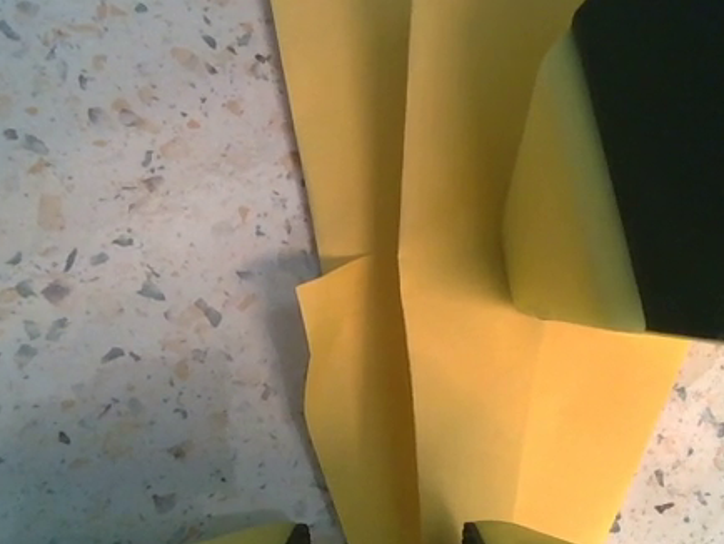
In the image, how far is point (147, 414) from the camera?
0.091m

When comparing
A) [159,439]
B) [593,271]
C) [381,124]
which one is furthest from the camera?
[381,124]

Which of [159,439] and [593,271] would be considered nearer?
[593,271]

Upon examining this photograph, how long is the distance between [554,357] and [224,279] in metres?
0.057

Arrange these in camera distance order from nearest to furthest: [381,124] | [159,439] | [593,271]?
[593,271] → [159,439] → [381,124]

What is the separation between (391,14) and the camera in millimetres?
117

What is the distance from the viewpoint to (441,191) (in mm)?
108

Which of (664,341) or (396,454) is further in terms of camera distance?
(664,341)

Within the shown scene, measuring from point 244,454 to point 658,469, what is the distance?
2.99 inches

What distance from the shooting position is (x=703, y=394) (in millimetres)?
123

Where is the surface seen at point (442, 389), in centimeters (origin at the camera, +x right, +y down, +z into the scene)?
(1.3, 1.9, 10.2)

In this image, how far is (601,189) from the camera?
0.068 m

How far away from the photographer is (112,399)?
90 millimetres

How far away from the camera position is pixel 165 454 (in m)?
0.090

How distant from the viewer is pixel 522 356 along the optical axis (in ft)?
0.353

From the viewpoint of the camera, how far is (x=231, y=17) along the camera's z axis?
0.109 m

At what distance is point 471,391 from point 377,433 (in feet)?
0.055

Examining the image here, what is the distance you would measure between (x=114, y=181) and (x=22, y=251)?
0.016 meters

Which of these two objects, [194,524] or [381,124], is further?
[381,124]

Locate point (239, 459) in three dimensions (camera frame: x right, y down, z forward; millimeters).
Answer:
(-18, 27, 93)

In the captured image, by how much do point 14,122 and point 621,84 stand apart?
0.265ft

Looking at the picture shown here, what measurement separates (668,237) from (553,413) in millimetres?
55

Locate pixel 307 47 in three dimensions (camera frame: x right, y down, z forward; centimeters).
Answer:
(-0.9, -3.7, 11.1)
